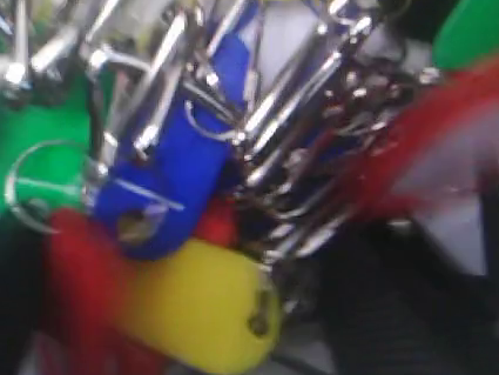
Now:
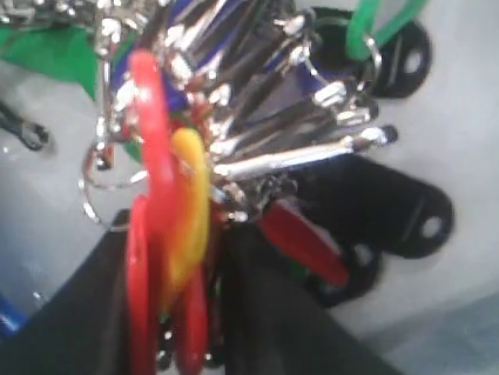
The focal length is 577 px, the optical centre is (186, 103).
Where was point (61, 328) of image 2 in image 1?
on the gripper
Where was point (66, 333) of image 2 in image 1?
on the gripper
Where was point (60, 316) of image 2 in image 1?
on the gripper
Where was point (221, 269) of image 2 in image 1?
on the gripper
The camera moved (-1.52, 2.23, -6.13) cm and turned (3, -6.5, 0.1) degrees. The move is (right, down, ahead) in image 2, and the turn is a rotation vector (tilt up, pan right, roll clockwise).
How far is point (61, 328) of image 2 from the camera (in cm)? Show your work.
In image 1: it moves with the camera, so can't triangulate
Depth ≈ 7.4 cm
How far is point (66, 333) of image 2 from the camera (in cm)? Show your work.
In image 1: it moves with the camera, so can't triangulate
Depth ≈ 7.3 cm
